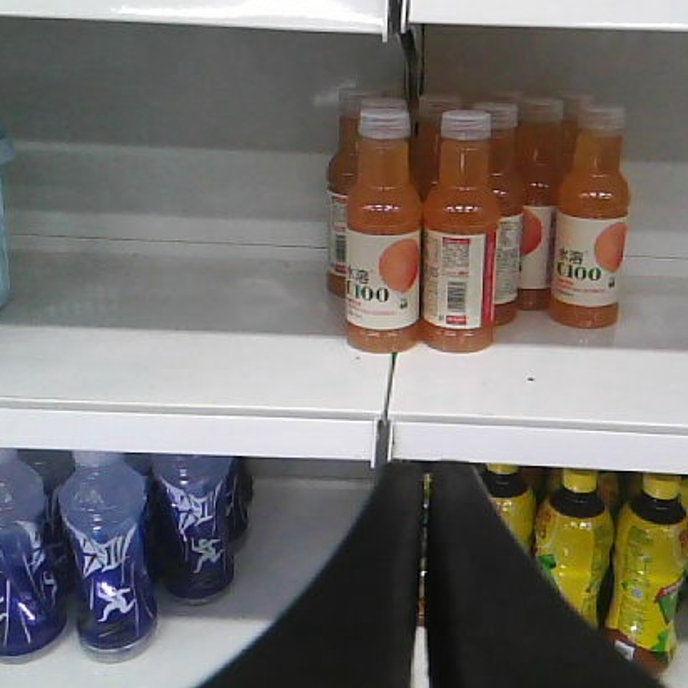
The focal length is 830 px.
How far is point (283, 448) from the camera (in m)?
0.600
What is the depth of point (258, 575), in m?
0.871
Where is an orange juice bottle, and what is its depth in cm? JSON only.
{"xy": [460, 204], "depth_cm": 65.9}
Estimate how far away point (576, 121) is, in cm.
73.4
